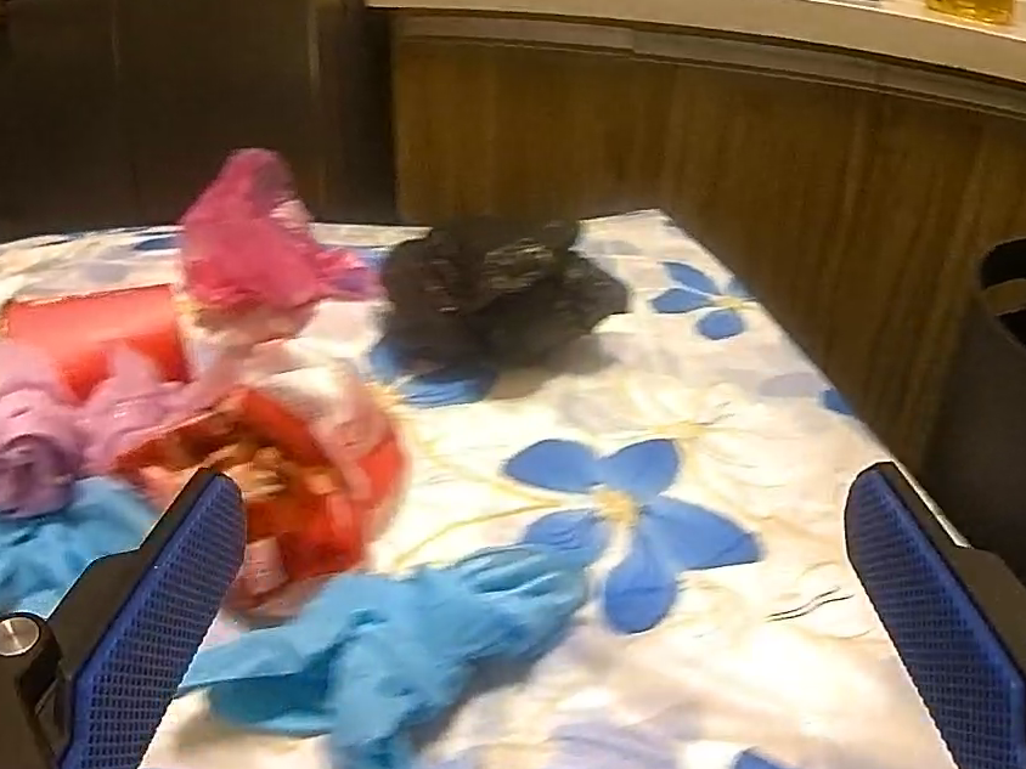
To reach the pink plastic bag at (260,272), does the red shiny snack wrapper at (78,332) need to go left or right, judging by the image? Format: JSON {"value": "right"}
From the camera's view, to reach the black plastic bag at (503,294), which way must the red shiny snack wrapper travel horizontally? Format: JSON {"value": "right"}
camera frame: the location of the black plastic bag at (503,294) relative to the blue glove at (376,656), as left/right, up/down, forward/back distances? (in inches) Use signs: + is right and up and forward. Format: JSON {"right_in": 1.1, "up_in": 3.6, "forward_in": 5.5}
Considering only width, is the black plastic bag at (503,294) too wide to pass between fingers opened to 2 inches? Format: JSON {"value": true}
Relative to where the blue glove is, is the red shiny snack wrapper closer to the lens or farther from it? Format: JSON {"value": "farther"}
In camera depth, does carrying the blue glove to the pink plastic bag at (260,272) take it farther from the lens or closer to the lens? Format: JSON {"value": "farther"}
